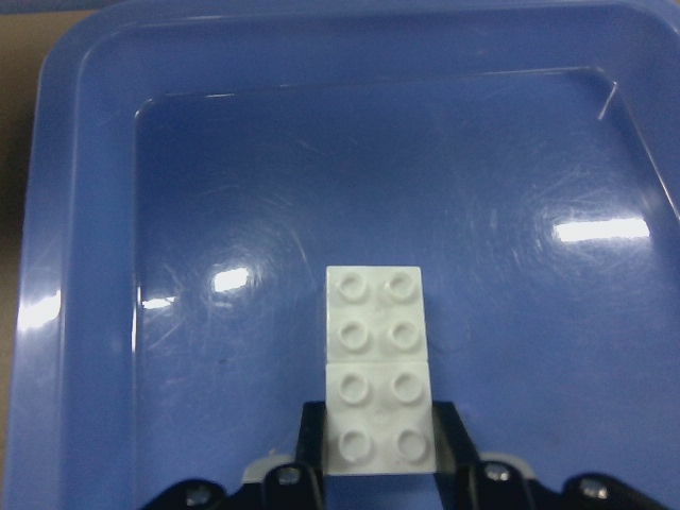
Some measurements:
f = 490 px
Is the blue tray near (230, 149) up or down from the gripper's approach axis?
up
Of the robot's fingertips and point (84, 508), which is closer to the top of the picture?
the robot's fingertips
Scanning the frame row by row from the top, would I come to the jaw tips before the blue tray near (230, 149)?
no
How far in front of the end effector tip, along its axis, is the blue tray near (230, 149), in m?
about 0.054 m
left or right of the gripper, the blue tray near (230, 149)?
left
